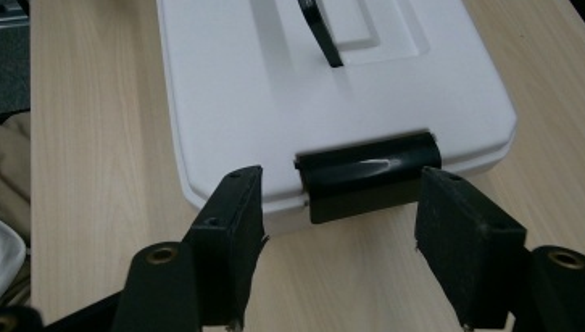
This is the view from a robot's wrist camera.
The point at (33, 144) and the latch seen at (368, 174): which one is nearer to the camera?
the latch seen at (368, 174)
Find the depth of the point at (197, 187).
approximately 15.9 cm
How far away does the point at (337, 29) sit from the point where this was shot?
approximately 19.9 cm
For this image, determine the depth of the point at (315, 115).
approximately 17.3 cm
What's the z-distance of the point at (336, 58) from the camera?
approximately 17.9 cm
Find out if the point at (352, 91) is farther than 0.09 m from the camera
yes
